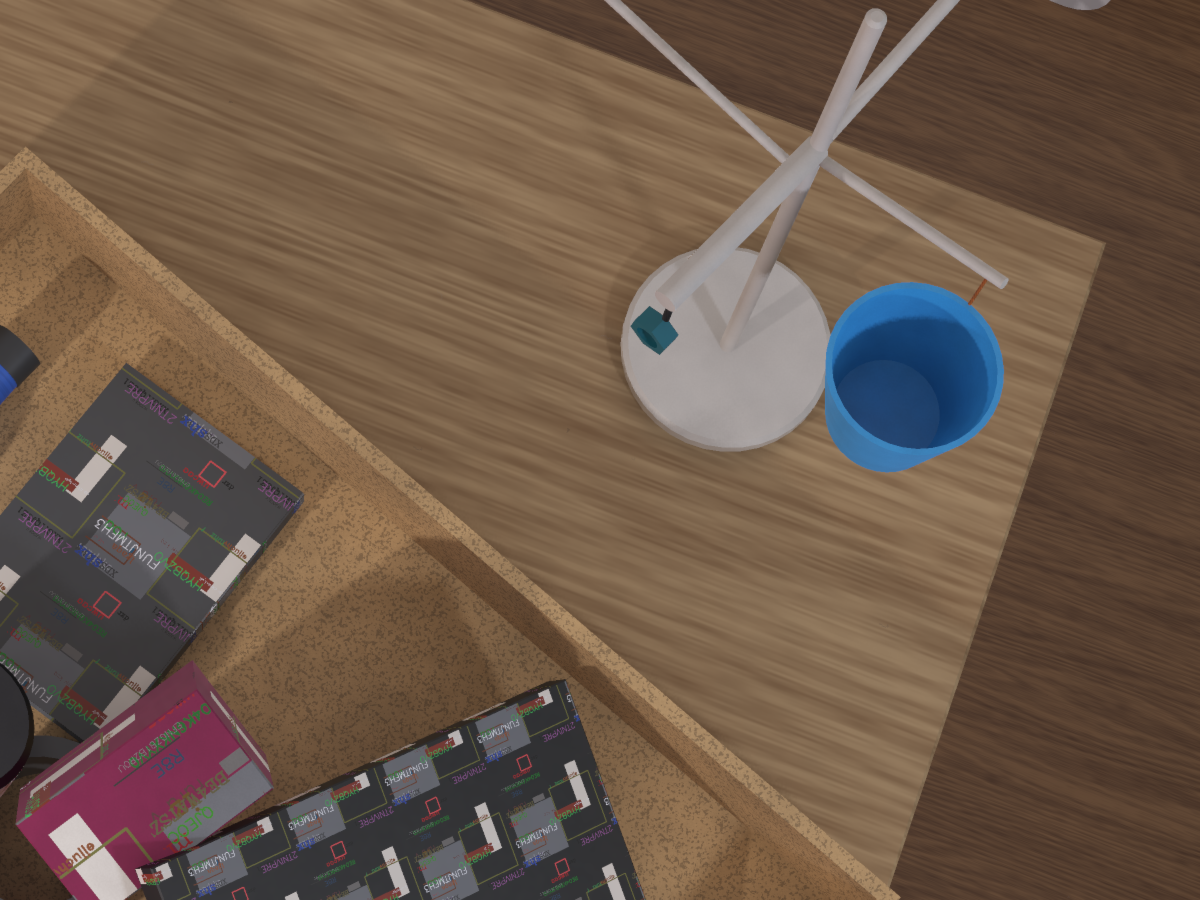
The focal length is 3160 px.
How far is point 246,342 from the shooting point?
1647 mm

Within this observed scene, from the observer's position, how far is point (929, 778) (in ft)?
8.522

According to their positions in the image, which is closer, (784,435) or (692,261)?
(692,261)

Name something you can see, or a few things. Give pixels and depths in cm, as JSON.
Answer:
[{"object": "cup", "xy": [909, 376], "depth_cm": 152.4}, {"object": "box", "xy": [143, 788], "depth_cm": 150.4}]

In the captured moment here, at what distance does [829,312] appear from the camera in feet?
5.785

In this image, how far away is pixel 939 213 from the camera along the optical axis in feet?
5.860

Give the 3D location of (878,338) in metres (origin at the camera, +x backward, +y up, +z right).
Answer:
(-1.502, 0.053, 0.132)

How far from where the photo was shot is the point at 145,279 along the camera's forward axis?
1.666 m

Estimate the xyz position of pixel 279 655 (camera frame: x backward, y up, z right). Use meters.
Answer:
(-1.676, -0.109, -0.170)

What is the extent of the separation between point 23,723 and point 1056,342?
61.1 centimetres

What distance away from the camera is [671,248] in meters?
1.764

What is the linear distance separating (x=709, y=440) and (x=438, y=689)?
0.201 metres

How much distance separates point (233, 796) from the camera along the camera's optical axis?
151.1 cm

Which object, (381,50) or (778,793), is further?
(381,50)

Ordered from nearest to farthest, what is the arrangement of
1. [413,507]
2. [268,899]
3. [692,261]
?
1. [692,261]
2. [268,899]
3. [413,507]

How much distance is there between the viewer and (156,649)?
1.653 metres

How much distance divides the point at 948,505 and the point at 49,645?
0.493 meters

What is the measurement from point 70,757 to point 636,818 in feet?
1.000
